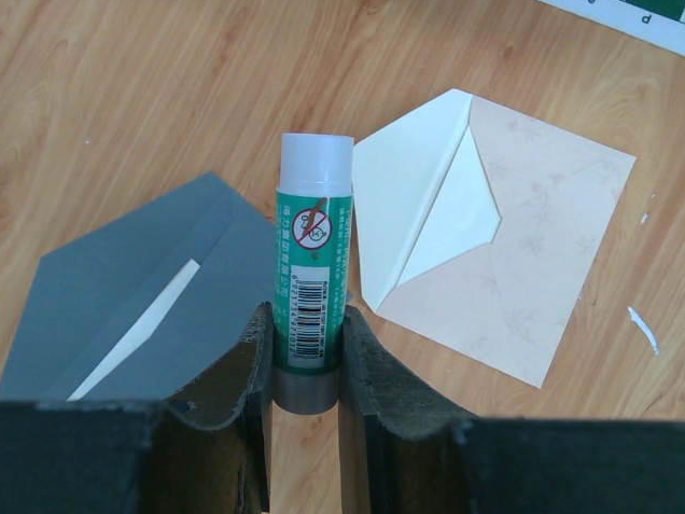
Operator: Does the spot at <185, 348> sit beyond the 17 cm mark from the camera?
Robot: Yes.
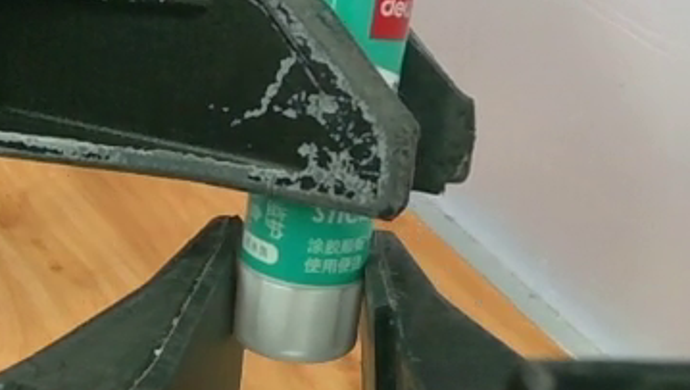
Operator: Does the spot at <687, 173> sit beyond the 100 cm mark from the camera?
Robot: No.
